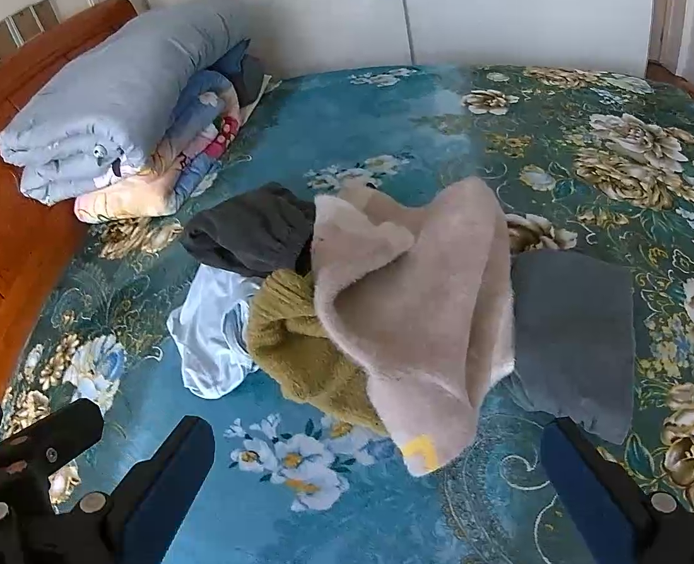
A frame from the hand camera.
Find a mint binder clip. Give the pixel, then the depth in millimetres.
No mint binder clip in view.
